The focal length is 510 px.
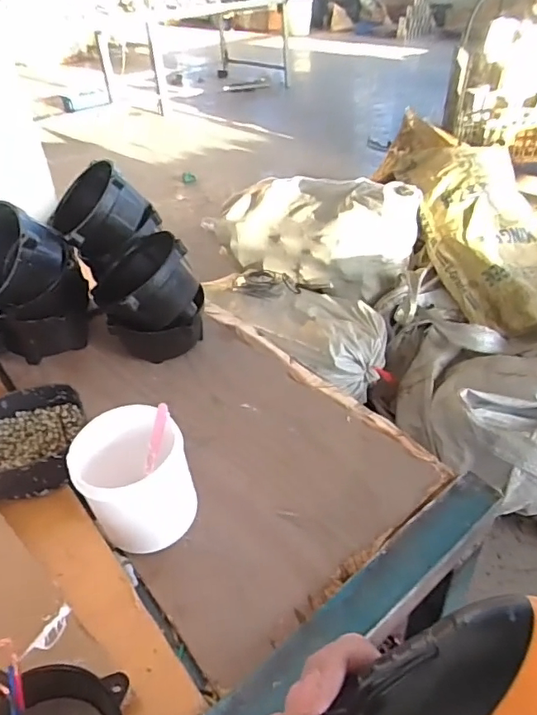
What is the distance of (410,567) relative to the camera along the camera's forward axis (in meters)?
0.450

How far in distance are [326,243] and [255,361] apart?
3.527 feet

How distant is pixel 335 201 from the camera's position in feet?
5.638

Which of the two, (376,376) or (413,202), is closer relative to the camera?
(376,376)

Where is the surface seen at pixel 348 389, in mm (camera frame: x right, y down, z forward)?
(223, 89, 1434)

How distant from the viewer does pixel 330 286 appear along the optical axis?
1.700 metres

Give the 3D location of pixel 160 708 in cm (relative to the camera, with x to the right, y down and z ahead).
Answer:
(-8.0, 26.1, 38.0)

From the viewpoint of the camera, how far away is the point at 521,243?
5.463ft

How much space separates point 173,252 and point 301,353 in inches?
34.37

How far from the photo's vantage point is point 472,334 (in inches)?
54.99

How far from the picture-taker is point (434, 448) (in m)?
1.379

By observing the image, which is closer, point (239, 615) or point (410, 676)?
point (410, 676)

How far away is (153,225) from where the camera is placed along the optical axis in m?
0.717

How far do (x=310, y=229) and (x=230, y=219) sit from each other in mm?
350

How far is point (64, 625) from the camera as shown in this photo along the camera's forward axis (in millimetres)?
414

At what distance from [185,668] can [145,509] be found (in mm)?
127

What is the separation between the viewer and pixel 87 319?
748 millimetres

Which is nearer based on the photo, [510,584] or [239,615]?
[239,615]

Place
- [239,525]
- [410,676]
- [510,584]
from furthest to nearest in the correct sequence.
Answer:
[510,584], [239,525], [410,676]

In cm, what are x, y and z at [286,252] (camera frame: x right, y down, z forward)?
(6.1, -35.9, 174.4)

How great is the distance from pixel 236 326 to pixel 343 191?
114.9cm

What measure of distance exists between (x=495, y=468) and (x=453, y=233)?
728 mm

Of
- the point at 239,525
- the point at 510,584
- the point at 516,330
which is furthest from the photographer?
the point at 516,330
